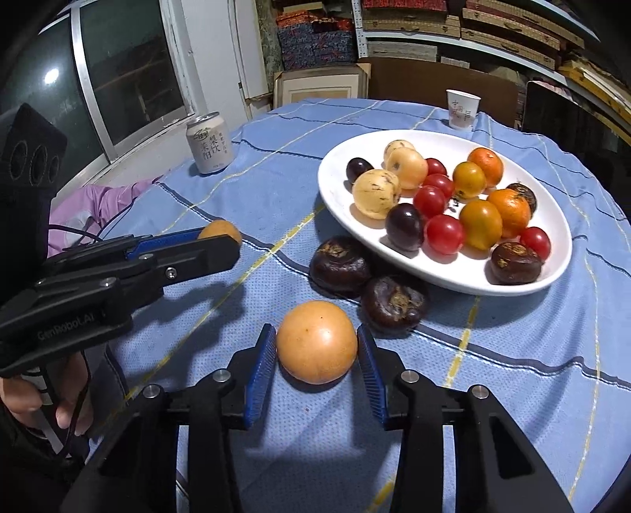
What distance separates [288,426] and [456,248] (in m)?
0.156

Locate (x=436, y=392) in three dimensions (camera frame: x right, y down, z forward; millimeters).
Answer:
(40, 41, 66)

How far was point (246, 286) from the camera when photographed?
17.8 cm

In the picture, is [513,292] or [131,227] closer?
[513,292]

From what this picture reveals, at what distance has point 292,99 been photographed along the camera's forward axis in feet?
4.199

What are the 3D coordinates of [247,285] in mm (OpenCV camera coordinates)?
(-52, 12, 178)

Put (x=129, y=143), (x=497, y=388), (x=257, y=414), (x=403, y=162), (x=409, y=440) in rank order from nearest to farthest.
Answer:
(x=409, y=440) → (x=257, y=414) → (x=497, y=388) → (x=403, y=162) → (x=129, y=143)

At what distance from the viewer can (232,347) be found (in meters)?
0.146

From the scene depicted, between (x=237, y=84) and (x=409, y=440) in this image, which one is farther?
(x=237, y=84)

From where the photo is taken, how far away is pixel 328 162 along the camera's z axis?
0.721 feet

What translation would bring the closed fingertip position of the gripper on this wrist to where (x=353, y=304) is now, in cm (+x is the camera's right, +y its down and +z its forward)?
(2.3, -1.3, 2.8)

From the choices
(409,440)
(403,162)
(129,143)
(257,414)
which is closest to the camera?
(409,440)

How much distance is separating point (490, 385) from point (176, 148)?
149.4cm

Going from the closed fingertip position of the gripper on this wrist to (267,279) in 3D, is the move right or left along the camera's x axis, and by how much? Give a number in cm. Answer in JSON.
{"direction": "left", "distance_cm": 3.8}

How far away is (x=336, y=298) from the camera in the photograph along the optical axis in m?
0.162

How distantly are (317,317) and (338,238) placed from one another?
0.078 m

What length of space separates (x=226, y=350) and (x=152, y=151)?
132.1 cm

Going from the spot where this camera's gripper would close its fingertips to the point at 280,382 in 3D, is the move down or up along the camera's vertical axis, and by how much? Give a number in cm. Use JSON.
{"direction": "down", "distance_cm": 2.9}

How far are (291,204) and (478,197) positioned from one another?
201 mm

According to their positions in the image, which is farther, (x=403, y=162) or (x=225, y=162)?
(x=225, y=162)

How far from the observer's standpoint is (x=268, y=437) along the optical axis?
0.349ft

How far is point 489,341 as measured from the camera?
12.4cm

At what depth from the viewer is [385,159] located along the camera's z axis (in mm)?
246

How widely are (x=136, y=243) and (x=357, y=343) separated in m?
0.139

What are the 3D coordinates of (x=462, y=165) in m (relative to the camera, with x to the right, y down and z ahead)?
(0.143, -0.102, 0.193)

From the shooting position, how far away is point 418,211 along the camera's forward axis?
153mm

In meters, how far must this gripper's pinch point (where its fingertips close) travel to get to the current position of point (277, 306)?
0.046
